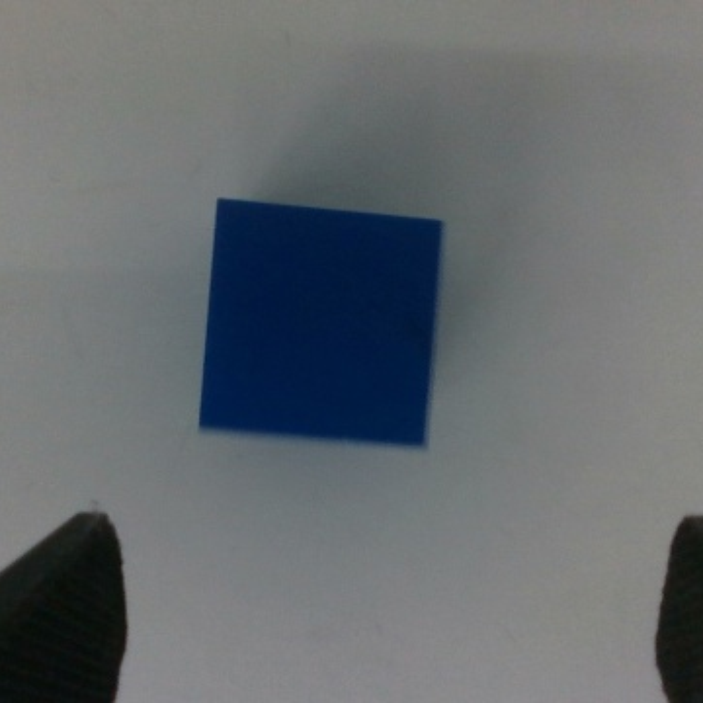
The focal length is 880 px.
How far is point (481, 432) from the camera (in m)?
0.243
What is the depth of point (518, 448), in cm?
24.4
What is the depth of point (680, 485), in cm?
24.7
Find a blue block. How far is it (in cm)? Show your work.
Location: (323, 309)
Endpoints: (312, 437), (330, 211)
Size in the image = √((330 - 312)² + (437 - 211)²) = 227 px
True size ≈ 4.8 cm
Distance from the camera = focal length × true size / size in the image = 880 × 4.8 / 227 = 18.6 cm
